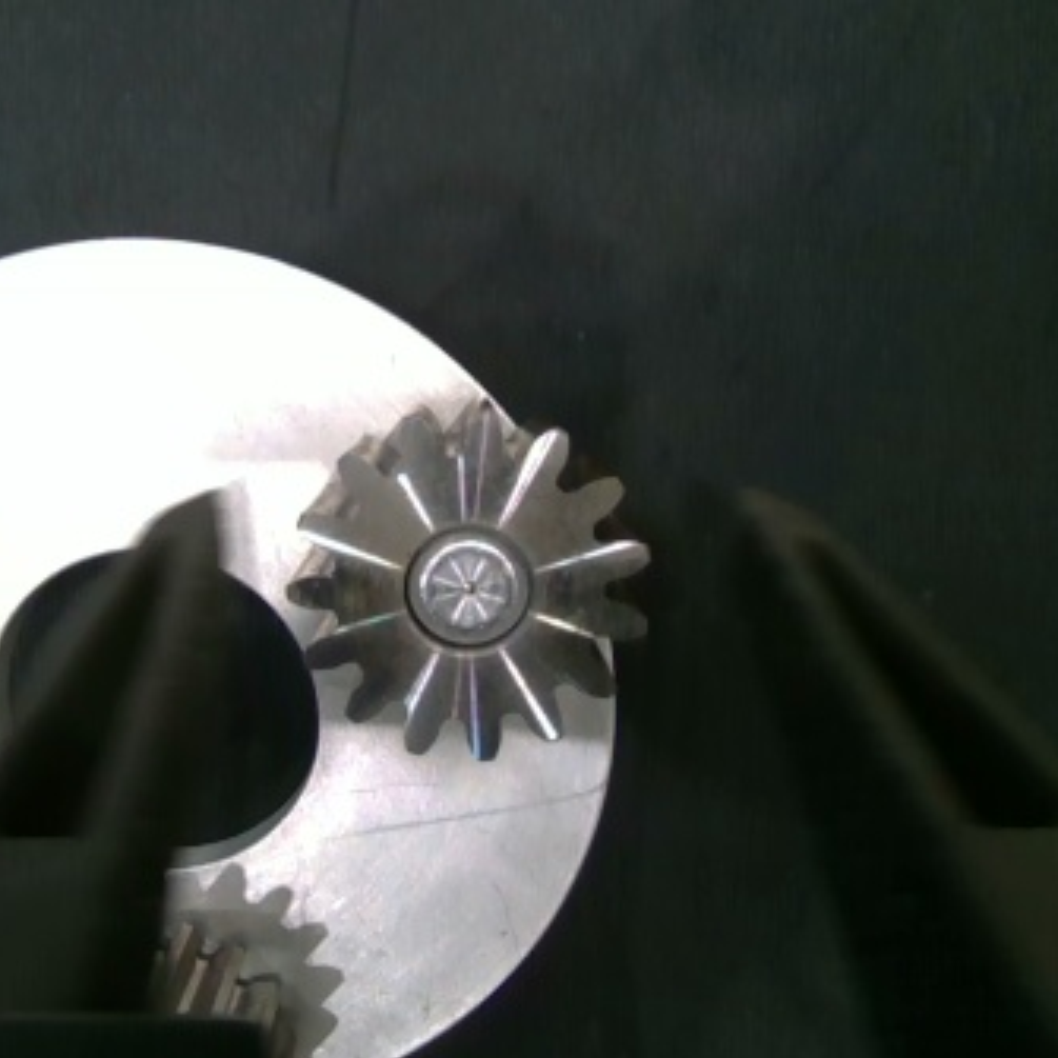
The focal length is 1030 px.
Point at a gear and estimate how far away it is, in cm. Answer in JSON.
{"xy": [456, 573], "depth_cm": 11.6}
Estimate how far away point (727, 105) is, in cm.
13.9
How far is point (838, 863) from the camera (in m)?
0.092
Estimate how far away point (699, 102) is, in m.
0.140
